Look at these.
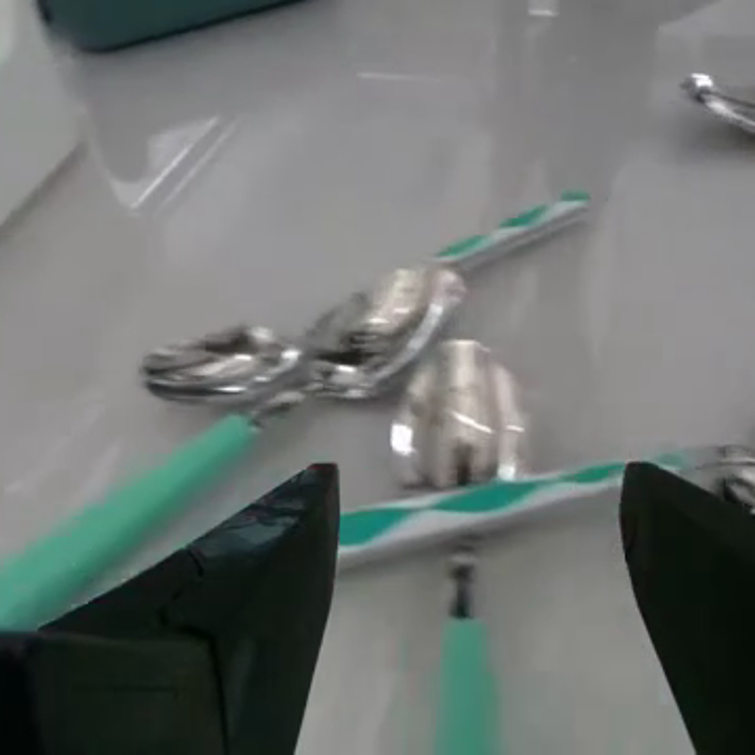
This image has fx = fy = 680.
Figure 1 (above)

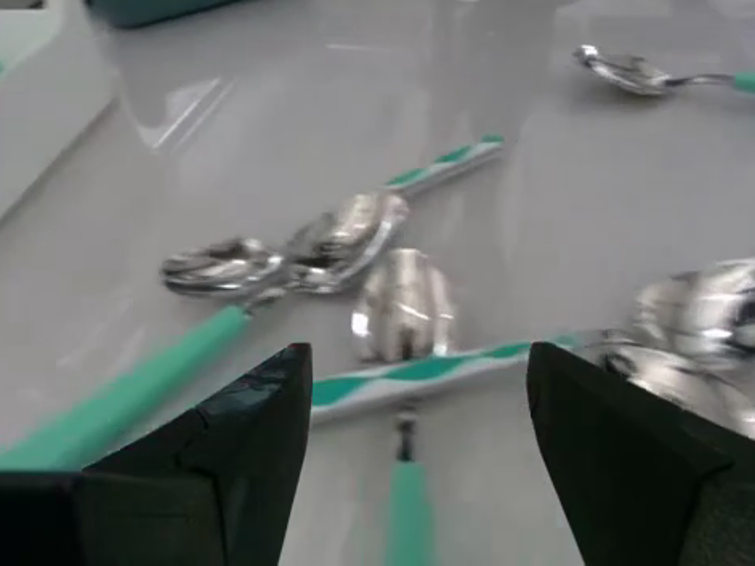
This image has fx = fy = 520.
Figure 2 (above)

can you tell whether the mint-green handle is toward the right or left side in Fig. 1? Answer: left
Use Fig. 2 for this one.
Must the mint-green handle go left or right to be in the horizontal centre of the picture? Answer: right
